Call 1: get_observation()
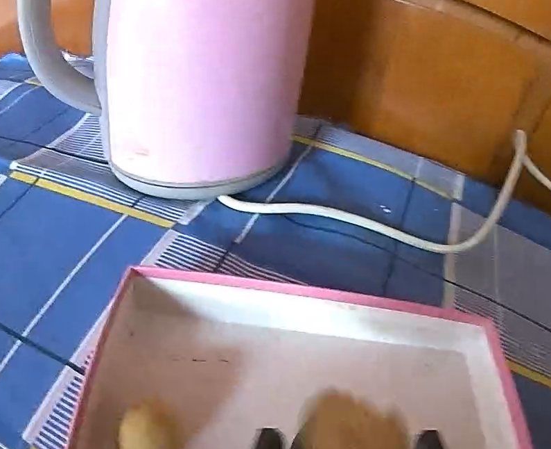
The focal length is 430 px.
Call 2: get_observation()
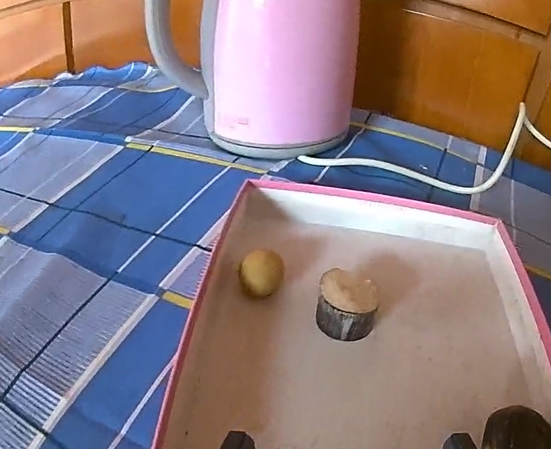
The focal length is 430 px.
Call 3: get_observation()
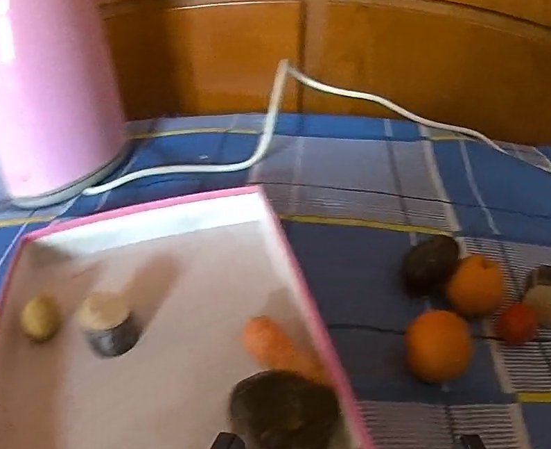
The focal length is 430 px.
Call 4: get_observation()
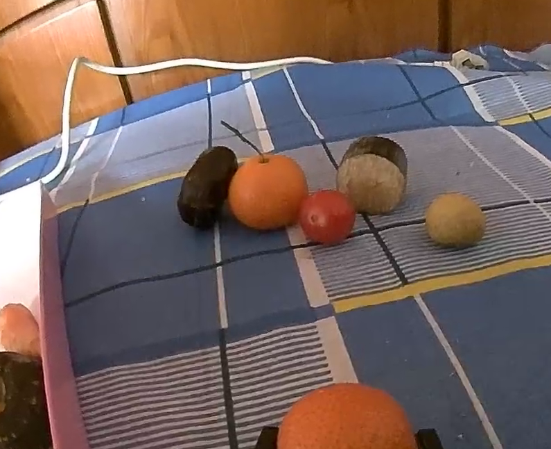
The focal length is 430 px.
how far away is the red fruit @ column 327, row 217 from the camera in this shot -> 19cm.
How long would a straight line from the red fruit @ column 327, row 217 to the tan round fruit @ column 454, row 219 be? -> 6cm.
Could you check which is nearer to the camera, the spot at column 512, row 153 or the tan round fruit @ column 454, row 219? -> The tan round fruit @ column 454, row 219.
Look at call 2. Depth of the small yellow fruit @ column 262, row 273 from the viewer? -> 23cm.
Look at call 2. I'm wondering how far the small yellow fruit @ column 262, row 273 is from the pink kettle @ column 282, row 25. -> 21cm.
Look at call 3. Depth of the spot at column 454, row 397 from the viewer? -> 20cm.
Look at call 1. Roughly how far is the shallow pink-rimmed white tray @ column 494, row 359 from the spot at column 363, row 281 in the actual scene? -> 9cm.
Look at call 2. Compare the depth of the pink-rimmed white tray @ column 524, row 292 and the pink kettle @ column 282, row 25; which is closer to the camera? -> The pink-rimmed white tray.
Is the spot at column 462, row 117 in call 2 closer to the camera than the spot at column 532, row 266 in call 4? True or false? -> False.
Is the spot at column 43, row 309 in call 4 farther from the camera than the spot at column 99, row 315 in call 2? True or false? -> False.
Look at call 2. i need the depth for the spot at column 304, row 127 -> 38cm.
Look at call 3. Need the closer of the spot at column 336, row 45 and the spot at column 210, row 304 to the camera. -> The spot at column 210, row 304.
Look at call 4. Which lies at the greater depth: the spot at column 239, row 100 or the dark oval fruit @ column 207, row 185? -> The spot at column 239, row 100.
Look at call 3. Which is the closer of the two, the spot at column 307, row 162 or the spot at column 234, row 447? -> The spot at column 234, row 447.
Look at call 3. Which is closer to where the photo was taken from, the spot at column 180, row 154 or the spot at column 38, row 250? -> The spot at column 38, row 250.
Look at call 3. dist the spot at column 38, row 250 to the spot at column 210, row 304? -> 15cm.
